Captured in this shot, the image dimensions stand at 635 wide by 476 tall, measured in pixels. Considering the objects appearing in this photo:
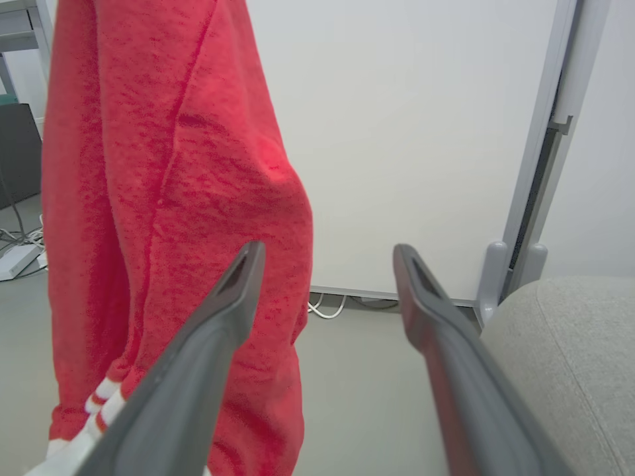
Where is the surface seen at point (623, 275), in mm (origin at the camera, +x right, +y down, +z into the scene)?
(668, 82, 654)

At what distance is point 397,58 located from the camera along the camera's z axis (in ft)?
1.848

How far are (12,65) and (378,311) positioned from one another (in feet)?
7.074

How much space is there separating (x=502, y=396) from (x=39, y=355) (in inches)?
40.36

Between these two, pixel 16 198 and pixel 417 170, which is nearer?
pixel 417 170

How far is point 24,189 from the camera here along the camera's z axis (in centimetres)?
173.0

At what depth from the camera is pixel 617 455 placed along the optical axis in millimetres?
208

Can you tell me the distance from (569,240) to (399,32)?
0.542m

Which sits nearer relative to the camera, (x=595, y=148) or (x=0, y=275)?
(x=595, y=148)

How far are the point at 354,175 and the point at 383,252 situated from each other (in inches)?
7.69

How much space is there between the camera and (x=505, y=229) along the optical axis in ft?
2.187

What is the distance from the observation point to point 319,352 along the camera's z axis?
0.747 m

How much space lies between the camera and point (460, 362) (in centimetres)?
6.4

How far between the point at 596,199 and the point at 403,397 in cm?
54.6

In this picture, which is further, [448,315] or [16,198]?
[16,198]

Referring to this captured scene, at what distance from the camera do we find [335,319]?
839mm

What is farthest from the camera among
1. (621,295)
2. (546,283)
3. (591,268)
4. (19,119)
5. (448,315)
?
(19,119)

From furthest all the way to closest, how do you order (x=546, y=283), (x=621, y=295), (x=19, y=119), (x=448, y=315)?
1. (x=19, y=119)
2. (x=546, y=283)
3. (x=621, y=295)
4. (x=448, y=315)

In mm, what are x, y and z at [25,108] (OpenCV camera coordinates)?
(-1505, -666, 1652)

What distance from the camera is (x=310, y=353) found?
744mm

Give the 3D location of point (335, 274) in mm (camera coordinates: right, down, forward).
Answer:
(45, 91, 807)

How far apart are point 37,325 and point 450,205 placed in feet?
3.557

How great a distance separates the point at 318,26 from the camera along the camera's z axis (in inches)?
22.31
